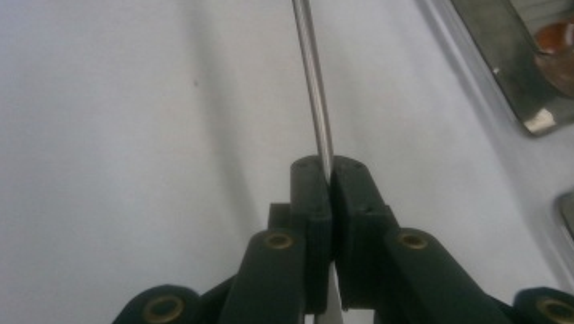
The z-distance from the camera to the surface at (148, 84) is 15.9 centimetres.
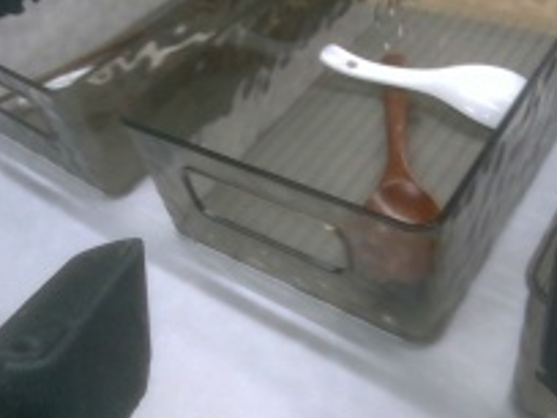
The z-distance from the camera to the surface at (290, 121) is 36.0 centimetres.
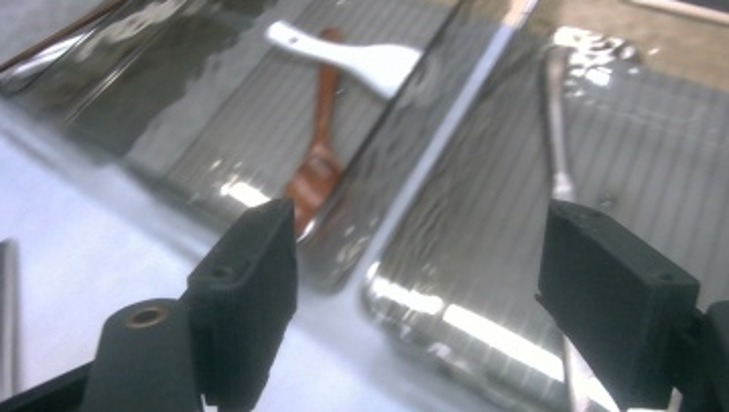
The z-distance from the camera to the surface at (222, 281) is 6.8 centimetres.
